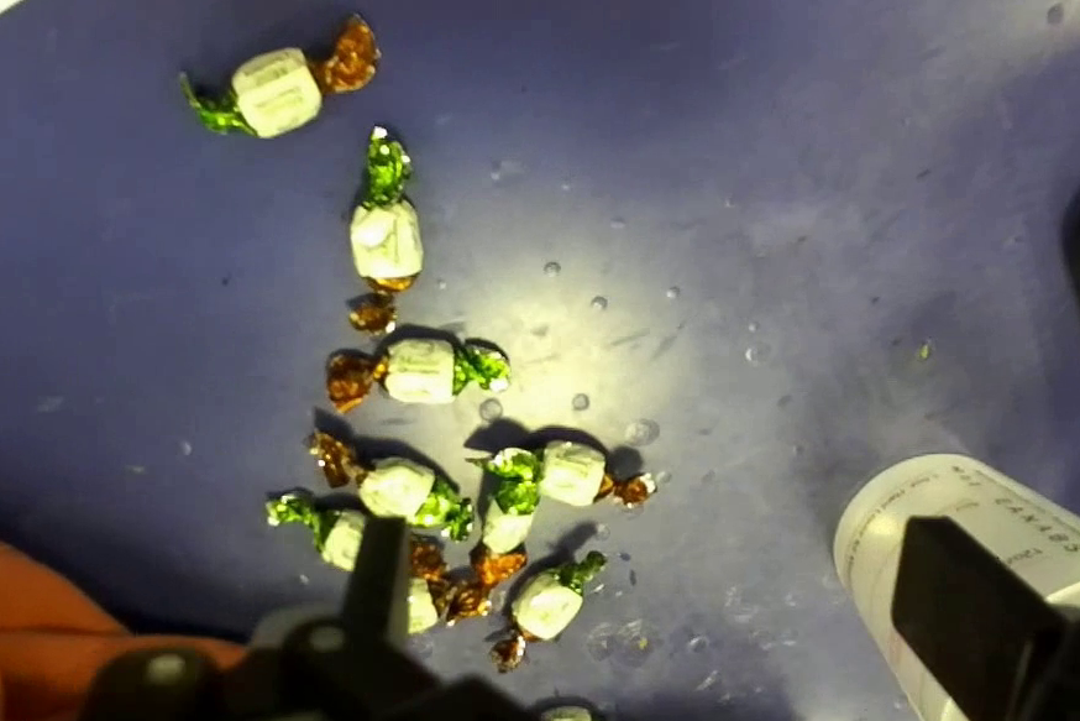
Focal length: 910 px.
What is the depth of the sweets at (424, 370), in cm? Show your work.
Physical size ≈ 5.8 cm
Endpoints: (327, 379), (508, 363)
Size in the image = √((508 - 327)² + (379 - 363)²) = 182 px
Distance from the camera = focal length × physical size / size in the image = 910 × 5.8 / 182 = 29.0 cm
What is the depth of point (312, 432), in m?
0.300
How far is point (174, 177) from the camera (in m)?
0.266
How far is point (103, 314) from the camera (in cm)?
28.0
